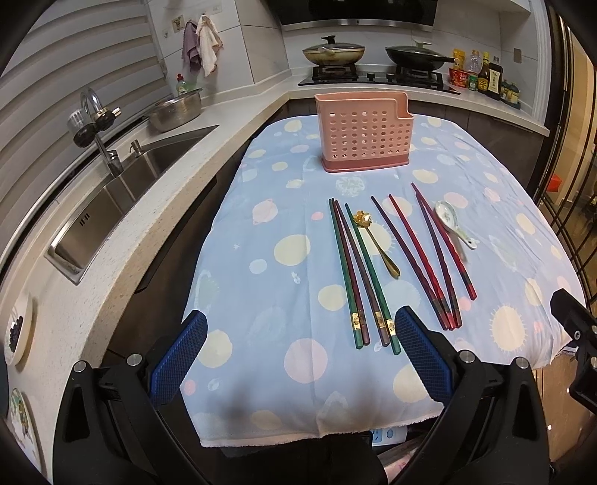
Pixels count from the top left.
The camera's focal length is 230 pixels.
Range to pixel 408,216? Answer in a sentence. Pixel 408,216 is at a depth of 0.330 metres.
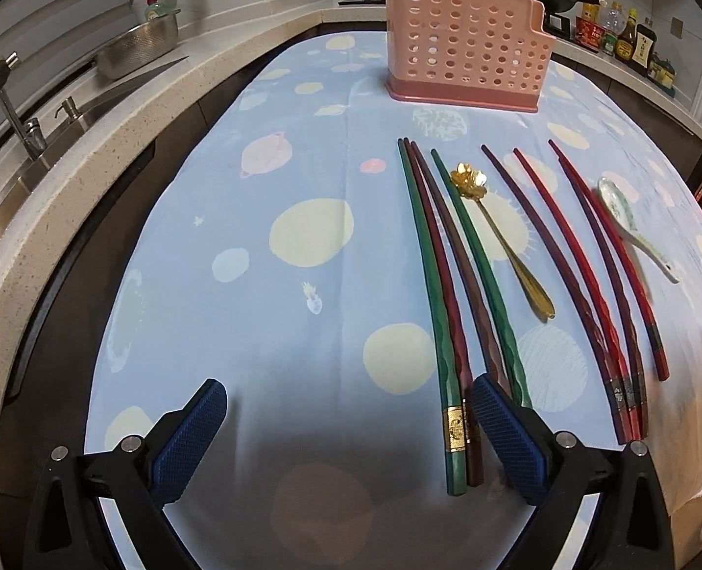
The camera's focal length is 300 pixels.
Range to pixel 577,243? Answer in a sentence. Pixel 577,243 is at a depth of 0.158 metres.
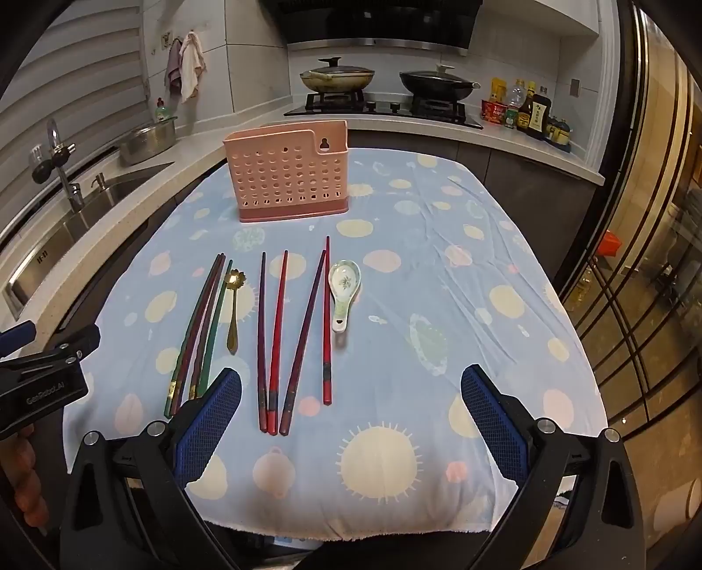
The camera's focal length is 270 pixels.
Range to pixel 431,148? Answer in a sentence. Pixel 431,148 is at a depth of 0.805 metres.
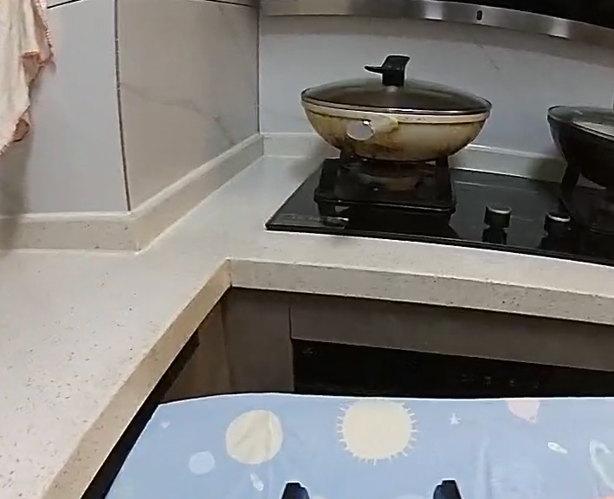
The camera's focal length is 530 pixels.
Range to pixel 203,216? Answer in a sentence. Pixel 203,216 is at a depth of 0.846 metres.
